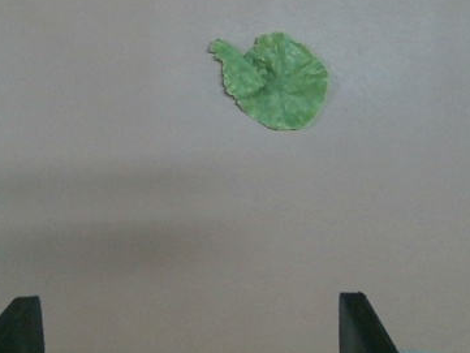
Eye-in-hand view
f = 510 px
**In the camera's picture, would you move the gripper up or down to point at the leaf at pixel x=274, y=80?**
Up

